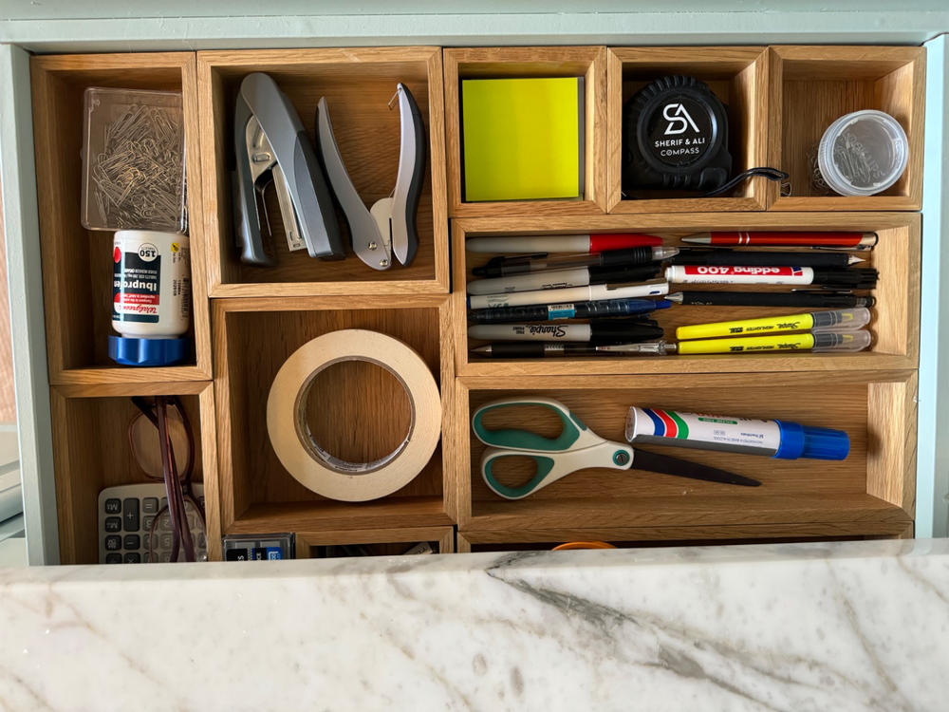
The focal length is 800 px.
In the real world, the longest dimension of the wooden drawer organizer is about 22.0 in.
At its longest, the blue pen at (568, 310) measures roughly 5.3 in.
Lengthwise, the black pen at (574, 260) comes in at around 5.4 in.
To grasp the blue pen at (568, 310), the gripper must open about 0.4 in.
The camera sees the black pen at (574, 260) at a depth of 21.2 in.
Taking its longest dimension, the scissors measures about 7.7 in.
